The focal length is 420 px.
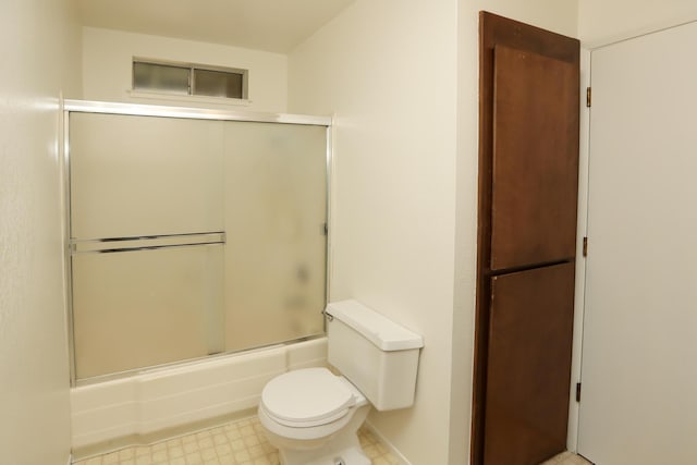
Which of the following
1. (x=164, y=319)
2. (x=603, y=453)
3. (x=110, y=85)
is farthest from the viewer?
(x=110, y=85)

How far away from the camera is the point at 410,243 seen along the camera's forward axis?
1927 millimetres

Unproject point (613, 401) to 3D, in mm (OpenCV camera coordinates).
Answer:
(1217, 775, 1916)

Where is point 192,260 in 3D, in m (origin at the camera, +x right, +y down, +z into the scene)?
(-0.88, 0.16, 2.36)

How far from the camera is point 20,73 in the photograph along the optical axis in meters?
1.22

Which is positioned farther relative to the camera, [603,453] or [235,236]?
[235,236]

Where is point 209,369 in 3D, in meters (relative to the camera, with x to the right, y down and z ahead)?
(-0.78, 0.77, 2.33)

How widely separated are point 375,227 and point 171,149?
118cm

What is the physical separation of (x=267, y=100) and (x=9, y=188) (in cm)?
240

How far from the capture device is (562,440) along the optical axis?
2.08 meters

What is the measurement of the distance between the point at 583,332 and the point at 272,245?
1748mm

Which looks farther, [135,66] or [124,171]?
[135,66]

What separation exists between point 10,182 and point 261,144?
1479 millimetres

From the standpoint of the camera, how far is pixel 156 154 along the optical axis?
2.22 metres

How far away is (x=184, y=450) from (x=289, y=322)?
0.88 metres

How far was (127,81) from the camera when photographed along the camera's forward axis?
2.85 meters

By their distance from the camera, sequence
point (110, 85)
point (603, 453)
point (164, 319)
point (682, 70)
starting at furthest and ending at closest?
point (110, 85)
point (164, 319)
point (603, 453)
point (682, 70)

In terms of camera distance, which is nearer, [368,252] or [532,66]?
[532,66]

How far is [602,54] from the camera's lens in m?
1.89

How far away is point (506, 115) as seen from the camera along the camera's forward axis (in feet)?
5.52

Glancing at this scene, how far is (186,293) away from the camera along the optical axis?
2.37 meters

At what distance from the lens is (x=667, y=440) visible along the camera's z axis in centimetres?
173

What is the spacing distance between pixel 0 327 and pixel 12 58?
0.72 metres
